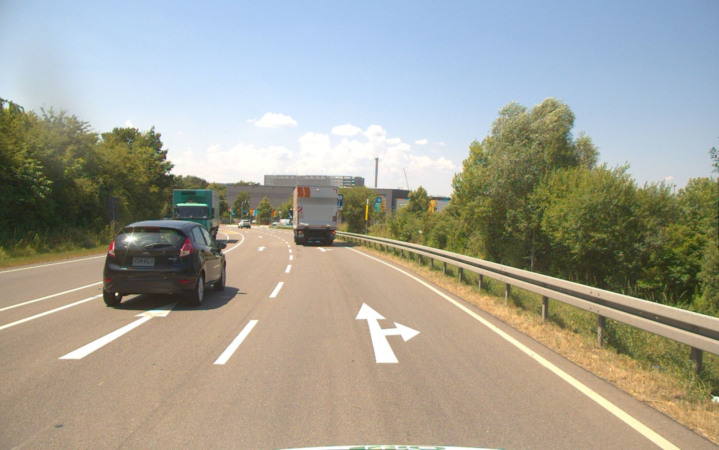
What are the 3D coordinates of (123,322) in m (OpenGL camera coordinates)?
(-3.69, -1.46, -9.22)

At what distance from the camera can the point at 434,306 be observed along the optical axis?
11.3 m

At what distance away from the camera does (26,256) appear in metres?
23.7

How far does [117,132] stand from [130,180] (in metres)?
16.1

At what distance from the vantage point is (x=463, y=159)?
1653 inches

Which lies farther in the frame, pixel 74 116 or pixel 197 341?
pixel 74 116

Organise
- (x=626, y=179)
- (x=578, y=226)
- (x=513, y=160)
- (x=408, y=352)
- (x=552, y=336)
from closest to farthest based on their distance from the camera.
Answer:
(x=408, y=352)
(x=552, y=336)
(x=578, y=226)
(x=626, y=179)
(x=513, y=160)

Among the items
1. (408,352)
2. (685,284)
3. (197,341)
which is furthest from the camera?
(685,284)

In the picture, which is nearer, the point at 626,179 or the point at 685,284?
the point at 685,284

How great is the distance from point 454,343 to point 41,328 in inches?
228

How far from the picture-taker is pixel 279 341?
782 cm

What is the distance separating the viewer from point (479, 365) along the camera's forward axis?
6.63m

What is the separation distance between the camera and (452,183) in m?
40.3

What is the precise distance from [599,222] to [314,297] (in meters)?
19.5

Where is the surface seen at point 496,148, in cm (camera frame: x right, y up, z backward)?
(848, 449, -3912)

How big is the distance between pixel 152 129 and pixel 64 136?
21.6 metres

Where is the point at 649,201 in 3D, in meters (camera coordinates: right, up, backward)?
(12.70, 0.82, -27.00)

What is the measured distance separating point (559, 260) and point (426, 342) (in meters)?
29.5

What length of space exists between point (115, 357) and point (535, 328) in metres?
5.79

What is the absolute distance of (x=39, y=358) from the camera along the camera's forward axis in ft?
22.2

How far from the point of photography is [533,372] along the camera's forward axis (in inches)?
254

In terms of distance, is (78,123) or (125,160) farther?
(125,160)

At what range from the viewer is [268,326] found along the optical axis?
8.92 m
